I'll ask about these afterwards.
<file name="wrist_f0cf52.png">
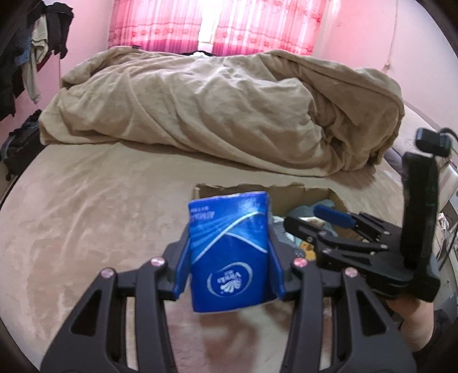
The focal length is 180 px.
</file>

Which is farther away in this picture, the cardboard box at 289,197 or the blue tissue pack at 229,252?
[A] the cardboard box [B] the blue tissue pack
A
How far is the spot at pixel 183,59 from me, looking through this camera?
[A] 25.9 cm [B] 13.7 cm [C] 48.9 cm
C
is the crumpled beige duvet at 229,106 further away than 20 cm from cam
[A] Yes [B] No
A
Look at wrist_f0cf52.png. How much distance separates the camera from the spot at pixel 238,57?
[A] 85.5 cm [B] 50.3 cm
B
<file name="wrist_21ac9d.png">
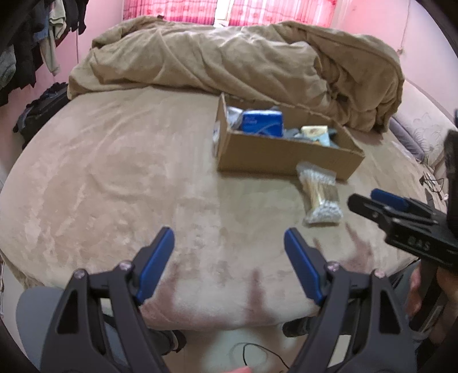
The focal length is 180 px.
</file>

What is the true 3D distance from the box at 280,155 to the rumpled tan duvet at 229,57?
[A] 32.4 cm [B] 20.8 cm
A
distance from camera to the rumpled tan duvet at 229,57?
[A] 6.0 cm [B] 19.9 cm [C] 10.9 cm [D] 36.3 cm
D
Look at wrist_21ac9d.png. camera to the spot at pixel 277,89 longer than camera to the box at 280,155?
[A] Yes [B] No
A
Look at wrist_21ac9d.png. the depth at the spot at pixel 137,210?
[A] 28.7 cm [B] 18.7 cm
B
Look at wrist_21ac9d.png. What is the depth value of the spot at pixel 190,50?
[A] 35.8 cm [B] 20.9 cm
A
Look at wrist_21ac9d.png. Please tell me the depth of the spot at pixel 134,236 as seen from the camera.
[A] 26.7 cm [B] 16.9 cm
B
